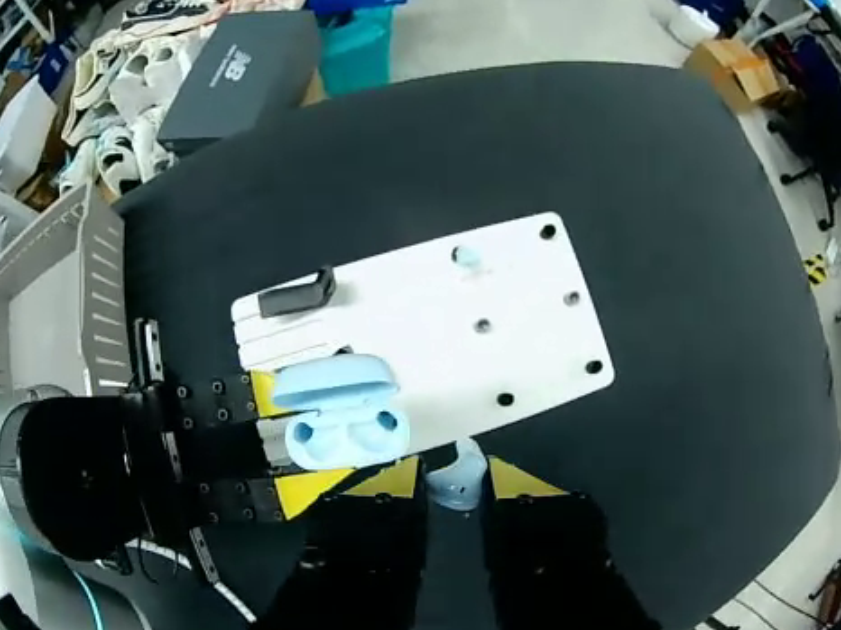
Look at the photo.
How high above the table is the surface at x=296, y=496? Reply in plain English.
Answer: It's 15.8 centimeters up.
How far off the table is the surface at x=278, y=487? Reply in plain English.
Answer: It's 15.9 centimeters up.
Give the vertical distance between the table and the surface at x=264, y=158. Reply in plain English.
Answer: It's 0.0 centimeters up.
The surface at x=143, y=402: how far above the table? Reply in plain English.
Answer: Its height is 16.7 centimeters.
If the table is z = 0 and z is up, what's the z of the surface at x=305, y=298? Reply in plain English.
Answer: It's 3.1 centimeters up.
